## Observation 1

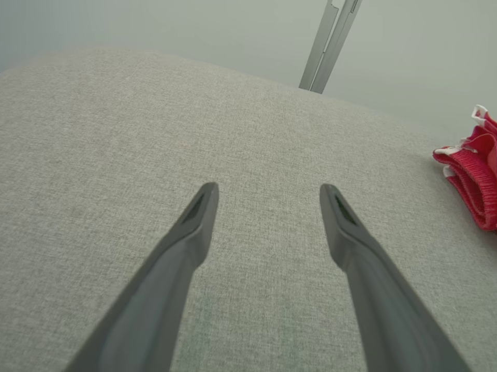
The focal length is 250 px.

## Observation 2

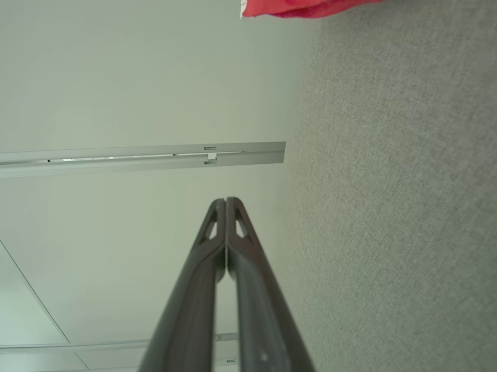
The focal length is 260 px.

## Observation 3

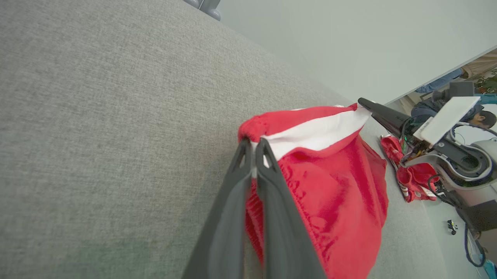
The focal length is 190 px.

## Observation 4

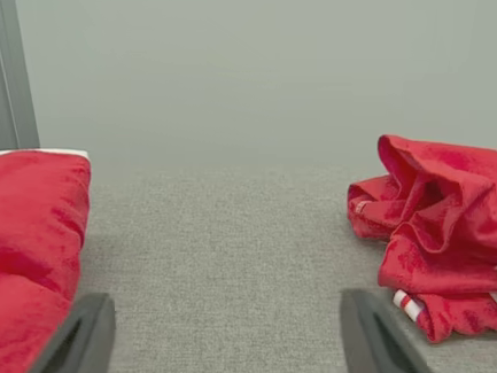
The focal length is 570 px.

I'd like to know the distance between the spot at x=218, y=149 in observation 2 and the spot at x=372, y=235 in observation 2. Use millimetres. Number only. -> 593
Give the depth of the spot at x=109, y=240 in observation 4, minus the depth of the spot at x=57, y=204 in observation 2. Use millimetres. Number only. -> -426
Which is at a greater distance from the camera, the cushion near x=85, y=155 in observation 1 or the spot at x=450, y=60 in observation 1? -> spot at x=450, y=60 in observation 1
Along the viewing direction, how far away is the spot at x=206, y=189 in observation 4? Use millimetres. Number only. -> 436
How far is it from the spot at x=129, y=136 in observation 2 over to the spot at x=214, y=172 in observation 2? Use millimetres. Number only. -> 272
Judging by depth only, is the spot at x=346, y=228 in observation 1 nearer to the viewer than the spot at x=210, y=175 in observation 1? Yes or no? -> Yes.
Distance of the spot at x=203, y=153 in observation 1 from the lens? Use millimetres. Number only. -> 232
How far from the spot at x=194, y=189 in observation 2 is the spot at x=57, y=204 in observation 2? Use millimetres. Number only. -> 464
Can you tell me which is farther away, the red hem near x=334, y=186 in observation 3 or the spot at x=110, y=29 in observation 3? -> red hem near x=334, y=186 in observation 3
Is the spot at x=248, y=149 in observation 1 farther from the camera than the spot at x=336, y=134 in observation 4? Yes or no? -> No.
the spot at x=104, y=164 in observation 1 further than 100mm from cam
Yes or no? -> Yes.
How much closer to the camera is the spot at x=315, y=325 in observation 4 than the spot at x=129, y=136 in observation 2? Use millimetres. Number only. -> 404
